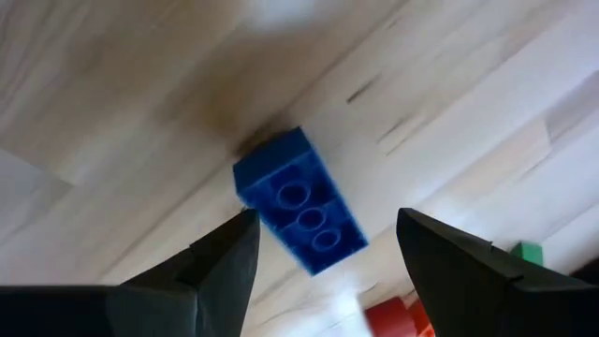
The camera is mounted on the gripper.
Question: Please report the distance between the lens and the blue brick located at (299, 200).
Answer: 0.120 m

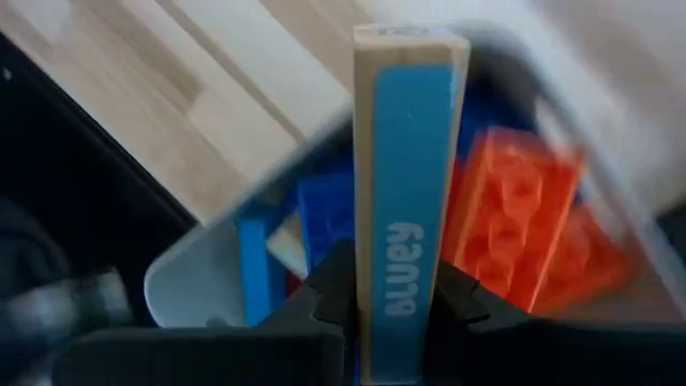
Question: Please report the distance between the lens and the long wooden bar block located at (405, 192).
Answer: 0.058 m

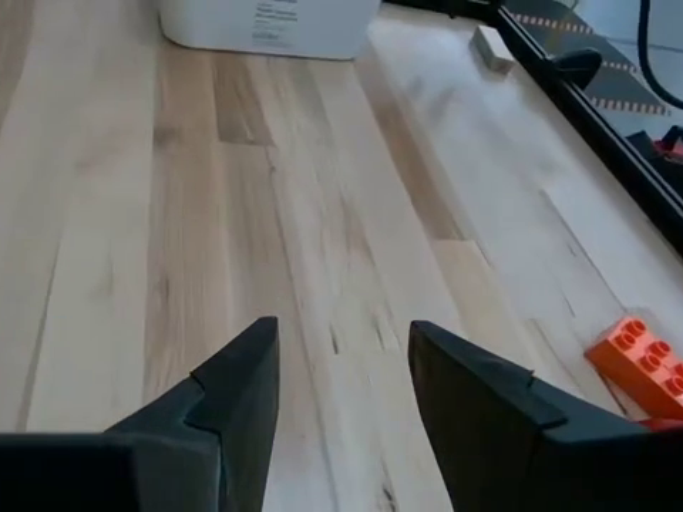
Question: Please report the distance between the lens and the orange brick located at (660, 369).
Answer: 0.272 m

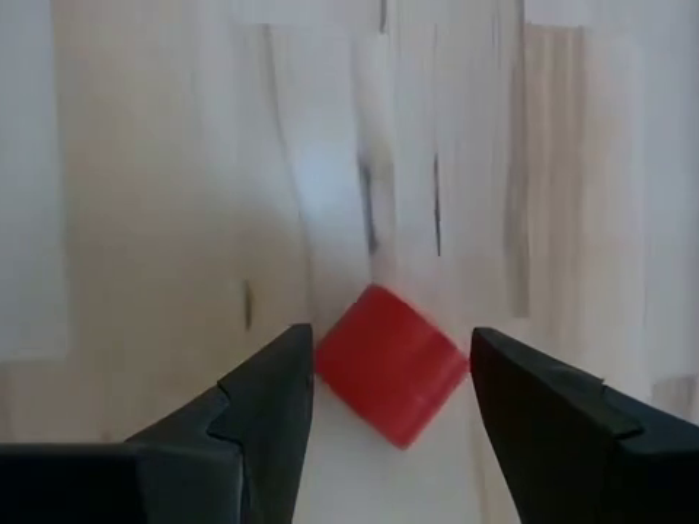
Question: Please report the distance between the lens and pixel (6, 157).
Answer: 0.117 m

